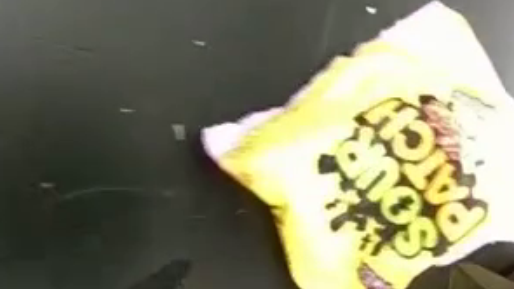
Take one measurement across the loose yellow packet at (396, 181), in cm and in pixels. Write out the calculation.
Actual span ≈ 5.4 cm
Opposite edges: (329, 63), (443, 264)
Apparent span = √((443 - 329)² + (264 - 63)²) = 231 px
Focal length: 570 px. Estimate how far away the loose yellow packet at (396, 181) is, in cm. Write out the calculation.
Depth = focal length · actual span / apparent span = 570 · 5.4 / 231 = 13.3 cm
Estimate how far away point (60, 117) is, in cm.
11.8
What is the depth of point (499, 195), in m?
0.13
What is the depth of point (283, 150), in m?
0.12
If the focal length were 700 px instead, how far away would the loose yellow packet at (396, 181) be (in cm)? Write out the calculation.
Depth = focal length · actual span / apparent span = 700 · 5.4 / 231 = 16.4 cm
